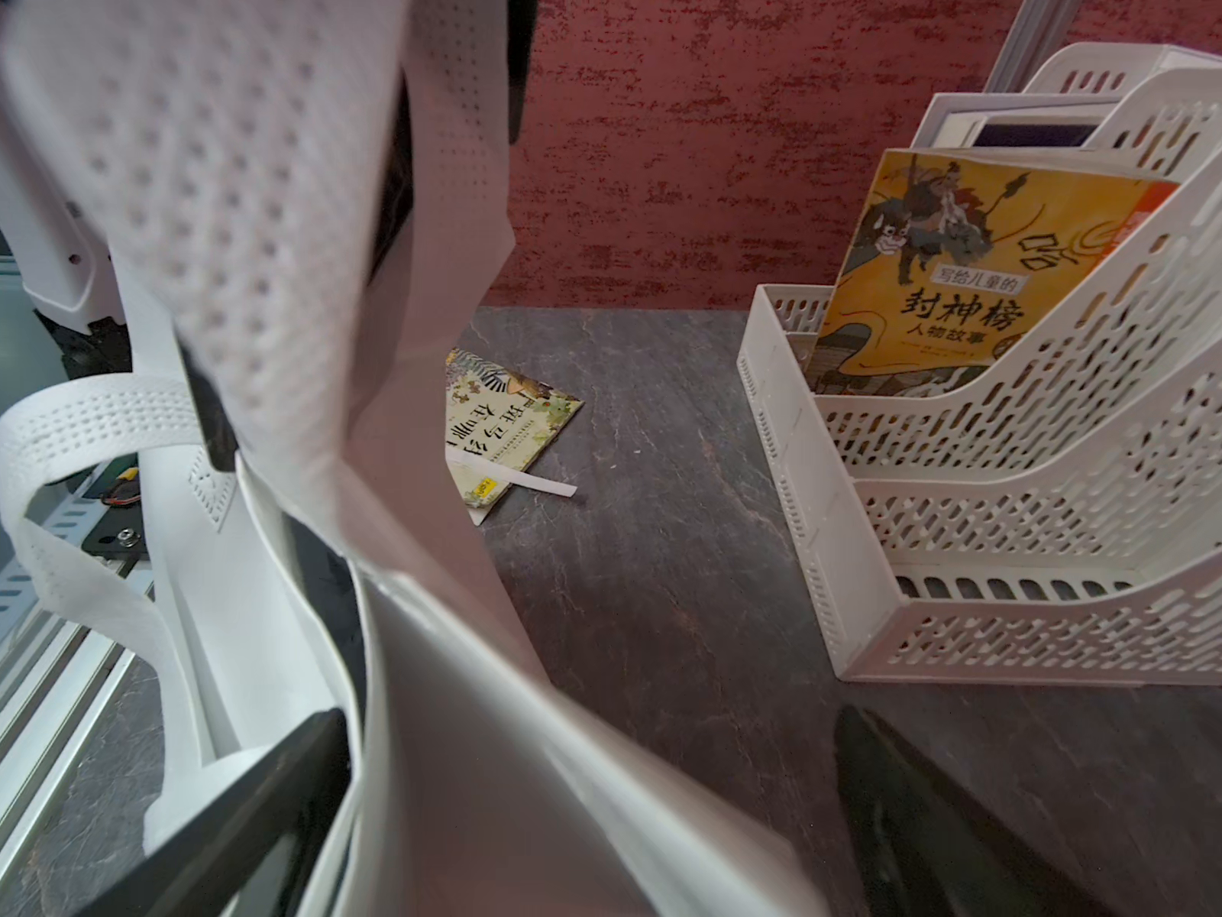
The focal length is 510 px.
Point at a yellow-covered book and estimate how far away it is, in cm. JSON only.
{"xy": [977, 240], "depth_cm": 33.4}
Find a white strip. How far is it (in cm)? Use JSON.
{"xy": [494, 472], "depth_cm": 43.8}
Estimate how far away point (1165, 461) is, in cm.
30.8
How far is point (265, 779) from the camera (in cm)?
7.5
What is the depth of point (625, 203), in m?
0.611
